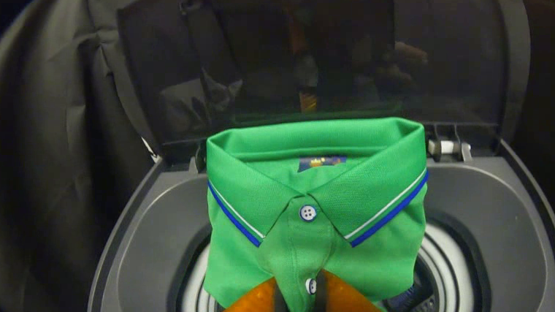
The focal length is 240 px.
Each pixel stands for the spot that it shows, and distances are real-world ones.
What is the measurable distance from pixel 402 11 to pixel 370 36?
0.375ft

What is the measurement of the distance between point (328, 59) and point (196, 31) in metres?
0.350

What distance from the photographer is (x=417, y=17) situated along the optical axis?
1.179ft

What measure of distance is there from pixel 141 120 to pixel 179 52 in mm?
257

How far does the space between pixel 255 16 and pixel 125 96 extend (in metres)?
0.447

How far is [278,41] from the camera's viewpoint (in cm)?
49.2

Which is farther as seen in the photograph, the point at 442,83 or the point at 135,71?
the point at 135,71

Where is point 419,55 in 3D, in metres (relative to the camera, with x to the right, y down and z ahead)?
(0.314, -0.277, 0.419)

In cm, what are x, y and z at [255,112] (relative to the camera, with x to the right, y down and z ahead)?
(-5.8, -13.3, 61.0)

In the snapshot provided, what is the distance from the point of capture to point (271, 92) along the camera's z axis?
0.576 m

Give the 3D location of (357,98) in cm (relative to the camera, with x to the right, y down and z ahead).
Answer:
(18.8, -16.3, 52.9)

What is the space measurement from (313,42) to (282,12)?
11.4 centimetres

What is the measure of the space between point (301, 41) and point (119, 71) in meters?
0.525

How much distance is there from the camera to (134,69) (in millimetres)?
552

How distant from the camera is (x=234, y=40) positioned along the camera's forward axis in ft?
1.673

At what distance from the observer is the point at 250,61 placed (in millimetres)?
537

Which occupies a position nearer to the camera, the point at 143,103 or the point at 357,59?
the point at 357,59

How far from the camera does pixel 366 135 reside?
0.555 ft

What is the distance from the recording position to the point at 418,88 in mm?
470

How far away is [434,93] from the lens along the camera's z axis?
0.461m

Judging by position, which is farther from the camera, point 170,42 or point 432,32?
point 170,42
